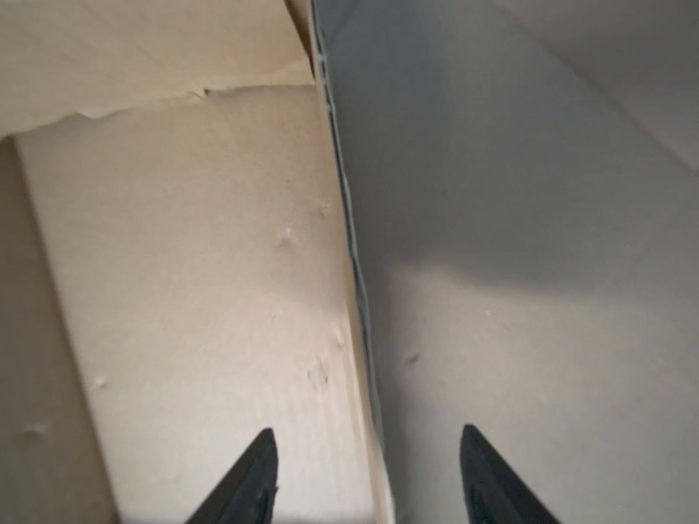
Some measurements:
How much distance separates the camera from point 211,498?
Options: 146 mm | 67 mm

67 mm

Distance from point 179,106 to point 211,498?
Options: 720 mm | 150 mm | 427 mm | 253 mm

150 mm

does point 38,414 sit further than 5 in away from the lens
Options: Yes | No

Yes

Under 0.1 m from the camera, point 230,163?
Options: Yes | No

No

